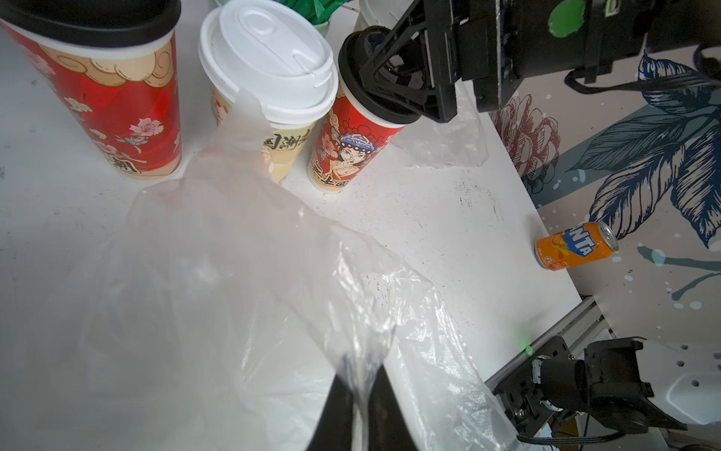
wrist camera: gripper needs up or down to point at the white lid seen at (264,50)?
up
can u tell if the white lid seen at (264,50) is left or right of gripper
left
